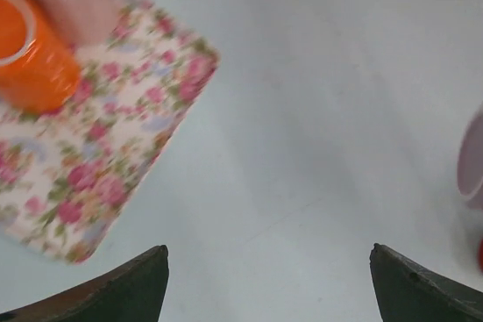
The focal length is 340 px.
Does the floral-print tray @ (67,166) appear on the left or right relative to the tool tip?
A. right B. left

B

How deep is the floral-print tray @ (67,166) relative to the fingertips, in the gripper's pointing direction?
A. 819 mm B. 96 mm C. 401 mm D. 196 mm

D

